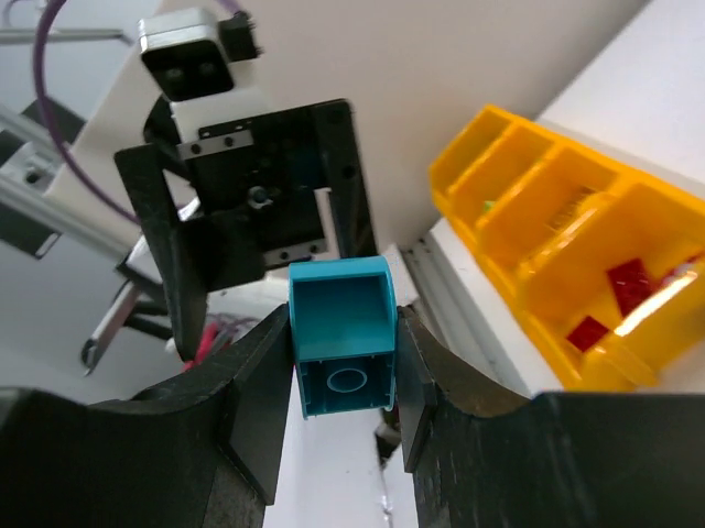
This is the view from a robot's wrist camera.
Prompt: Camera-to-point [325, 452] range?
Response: Measured from the camera, point [325, 452] is 65.0 centimeters away.

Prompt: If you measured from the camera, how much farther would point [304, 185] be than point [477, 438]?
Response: In this image, point [304, 185] is behind point [477, 438] by roughly 22.4 centimeters.

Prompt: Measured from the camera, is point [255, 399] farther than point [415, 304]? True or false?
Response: False.

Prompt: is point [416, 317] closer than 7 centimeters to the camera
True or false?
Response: False.

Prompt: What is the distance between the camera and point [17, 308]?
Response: The camera is separated from point [17, 308] by 230.7 centimeters.

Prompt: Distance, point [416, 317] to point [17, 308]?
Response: Point [17, 308] lies at a distance from point [416, 317] of about 288.7 centimeters.

